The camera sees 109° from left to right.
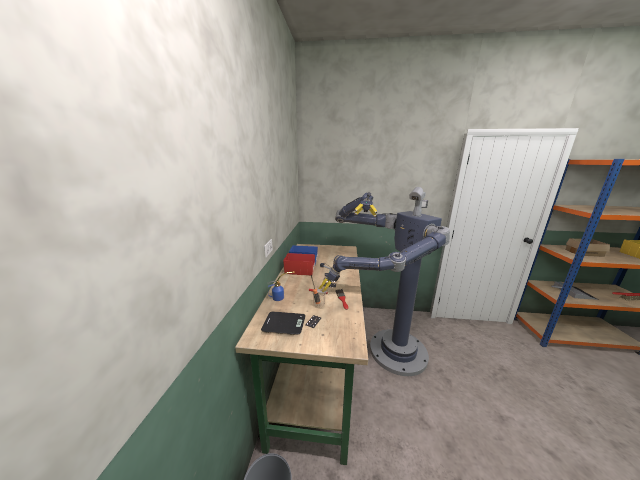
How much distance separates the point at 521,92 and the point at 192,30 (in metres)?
2.64

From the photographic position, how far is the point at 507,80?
203.0 cm

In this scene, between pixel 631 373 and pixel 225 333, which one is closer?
pixel 225 333

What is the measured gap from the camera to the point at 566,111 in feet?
6.74

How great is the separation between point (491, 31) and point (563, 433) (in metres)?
3.11

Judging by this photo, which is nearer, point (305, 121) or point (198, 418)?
point (198, 418)

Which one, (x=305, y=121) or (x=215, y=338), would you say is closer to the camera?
(x=215, y=338)

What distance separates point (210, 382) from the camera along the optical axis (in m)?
0.95

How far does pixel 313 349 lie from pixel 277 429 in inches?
27.87

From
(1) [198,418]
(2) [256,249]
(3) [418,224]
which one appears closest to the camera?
(1) [198,418]

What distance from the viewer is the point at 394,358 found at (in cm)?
209.9

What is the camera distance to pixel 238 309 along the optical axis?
117.9cm

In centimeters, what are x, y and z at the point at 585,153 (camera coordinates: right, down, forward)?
(247.3, -80.6, 214.2)

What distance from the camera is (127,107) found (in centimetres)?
54.6

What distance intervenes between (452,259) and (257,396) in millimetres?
2263

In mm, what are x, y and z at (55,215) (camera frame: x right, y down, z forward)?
(-482, -45, 419)

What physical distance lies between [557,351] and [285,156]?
322.6 cm

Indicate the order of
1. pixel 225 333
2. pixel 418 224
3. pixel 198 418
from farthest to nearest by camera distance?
pixel 418 224 > pixel 225 333 > pixel 198 418

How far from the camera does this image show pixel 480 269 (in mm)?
2505

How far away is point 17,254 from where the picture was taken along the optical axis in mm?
372

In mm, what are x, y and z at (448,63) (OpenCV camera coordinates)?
(1139, -1564, 2037)

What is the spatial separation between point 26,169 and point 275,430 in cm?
164.4

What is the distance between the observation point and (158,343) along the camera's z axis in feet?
2.20
